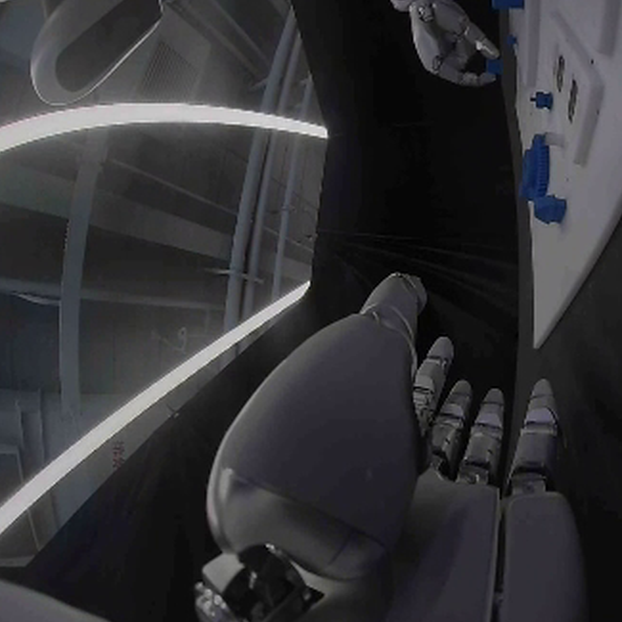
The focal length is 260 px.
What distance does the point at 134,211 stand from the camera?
1.767 metres

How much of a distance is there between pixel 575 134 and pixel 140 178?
2523 millimetres

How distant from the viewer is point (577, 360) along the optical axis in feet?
0.308

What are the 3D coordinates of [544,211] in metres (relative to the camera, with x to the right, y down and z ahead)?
(0.152, -0.054, 0.124)

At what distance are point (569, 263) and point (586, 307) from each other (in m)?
0.030

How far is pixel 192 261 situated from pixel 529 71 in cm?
265.8

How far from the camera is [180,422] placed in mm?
947

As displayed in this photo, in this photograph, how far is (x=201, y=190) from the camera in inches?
94.76

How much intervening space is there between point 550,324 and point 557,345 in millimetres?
15

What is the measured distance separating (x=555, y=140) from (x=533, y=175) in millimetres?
56

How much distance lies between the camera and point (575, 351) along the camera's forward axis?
0.323 feet

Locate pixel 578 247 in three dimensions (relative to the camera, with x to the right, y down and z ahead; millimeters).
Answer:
(145, -28, 93)

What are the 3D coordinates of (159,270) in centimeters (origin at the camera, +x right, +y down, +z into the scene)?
(-135.6, -27.4, 217.0)

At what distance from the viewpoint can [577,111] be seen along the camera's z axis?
0.075 metres

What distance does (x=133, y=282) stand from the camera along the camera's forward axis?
6.485 ft

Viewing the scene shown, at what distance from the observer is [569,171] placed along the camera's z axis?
0.103m

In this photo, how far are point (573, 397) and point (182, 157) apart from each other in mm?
2737

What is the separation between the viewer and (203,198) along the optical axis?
2.448m
